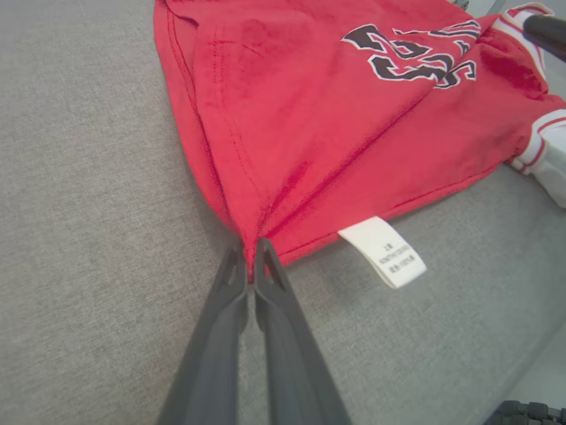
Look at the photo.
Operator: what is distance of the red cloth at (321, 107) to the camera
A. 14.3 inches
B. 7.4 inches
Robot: B
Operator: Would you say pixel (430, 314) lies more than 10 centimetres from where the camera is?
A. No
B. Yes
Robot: B
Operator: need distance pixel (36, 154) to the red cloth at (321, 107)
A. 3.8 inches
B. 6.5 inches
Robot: B
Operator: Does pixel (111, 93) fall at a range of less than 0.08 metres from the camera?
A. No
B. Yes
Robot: A
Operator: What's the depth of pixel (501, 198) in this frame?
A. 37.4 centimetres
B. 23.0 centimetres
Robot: B
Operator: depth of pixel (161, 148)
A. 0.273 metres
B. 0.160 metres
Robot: B
